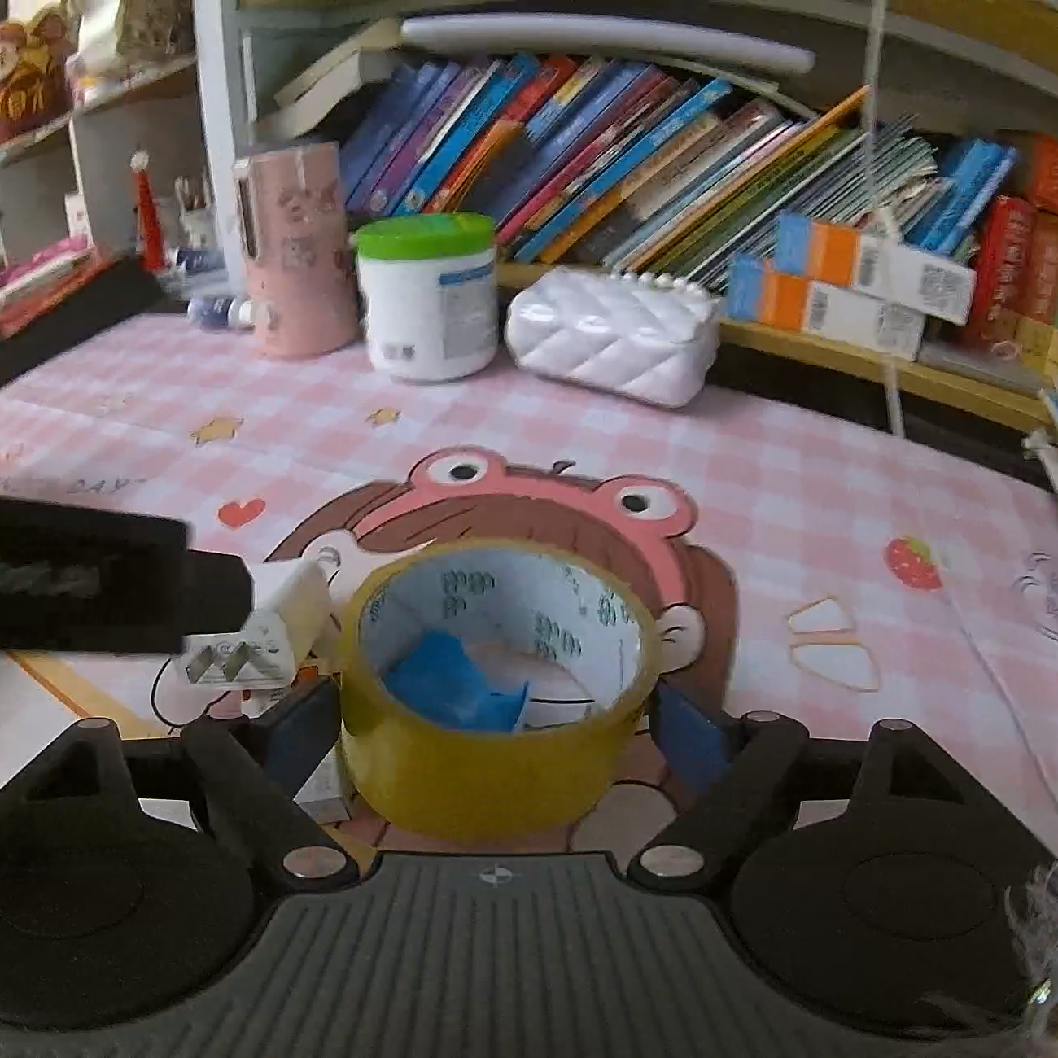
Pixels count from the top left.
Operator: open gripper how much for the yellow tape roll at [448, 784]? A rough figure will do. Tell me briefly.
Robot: About 7 cm across.
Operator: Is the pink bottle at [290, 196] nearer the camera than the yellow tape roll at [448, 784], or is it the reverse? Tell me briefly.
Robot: That would be the yellow tape roll.
